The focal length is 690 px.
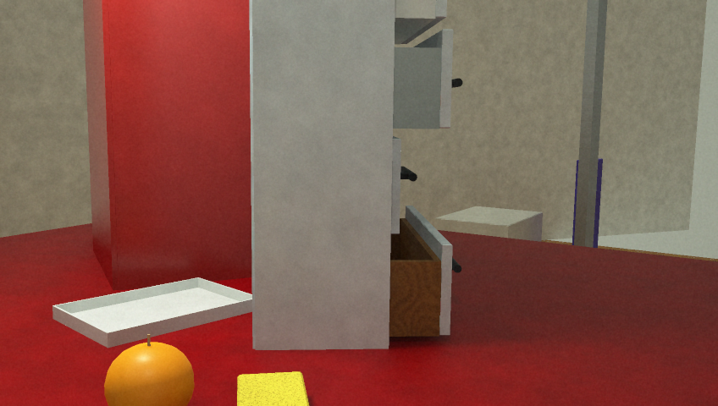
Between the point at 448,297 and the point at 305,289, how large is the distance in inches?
6.61

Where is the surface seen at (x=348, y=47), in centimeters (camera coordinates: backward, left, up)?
(-74.8, 1.1, 16.8)

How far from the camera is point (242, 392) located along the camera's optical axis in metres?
0.613

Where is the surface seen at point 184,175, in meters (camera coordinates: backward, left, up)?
(-1.055, 0.267, 0.042)

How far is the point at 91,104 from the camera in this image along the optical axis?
3.903ft

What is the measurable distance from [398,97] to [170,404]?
0.403 metres

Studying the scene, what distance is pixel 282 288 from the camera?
0.779 metres

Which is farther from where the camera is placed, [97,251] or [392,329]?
[97,251]

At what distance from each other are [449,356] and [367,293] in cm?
11.5

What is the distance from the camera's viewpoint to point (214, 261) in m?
1.093

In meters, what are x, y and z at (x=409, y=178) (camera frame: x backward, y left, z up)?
(-0.894, -0.065, 0.032)

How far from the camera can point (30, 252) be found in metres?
1.293

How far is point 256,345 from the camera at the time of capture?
2.581ft

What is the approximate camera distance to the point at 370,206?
0.773m

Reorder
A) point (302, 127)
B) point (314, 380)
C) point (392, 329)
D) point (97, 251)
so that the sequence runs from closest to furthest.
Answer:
point (314, 380) < point (302, 127) < point (392, 329) < point (97, 251)

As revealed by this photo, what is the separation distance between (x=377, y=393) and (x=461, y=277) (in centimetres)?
49.4

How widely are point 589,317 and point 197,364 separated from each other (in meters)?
0.517

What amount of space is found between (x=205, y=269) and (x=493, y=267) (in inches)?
19.45

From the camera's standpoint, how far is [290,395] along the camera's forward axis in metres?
0.607

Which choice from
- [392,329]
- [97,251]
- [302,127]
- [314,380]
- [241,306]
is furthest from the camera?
[97,251]

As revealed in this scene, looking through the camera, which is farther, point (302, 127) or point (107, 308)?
point (107, 308)

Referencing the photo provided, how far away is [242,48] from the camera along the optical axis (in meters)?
1.069
